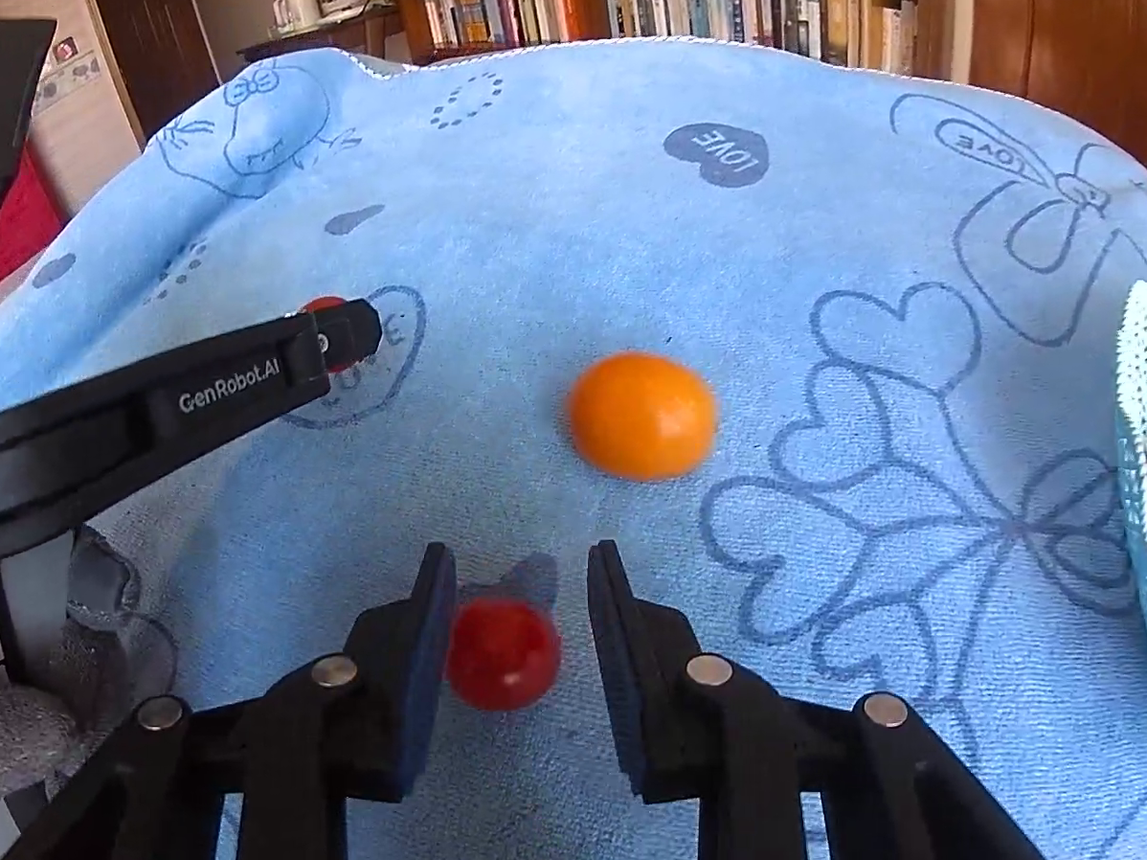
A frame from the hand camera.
the orange located at 642,415 width estimate: 0.04 meters
the orange located at 642,415 depth value: 0.16 meters
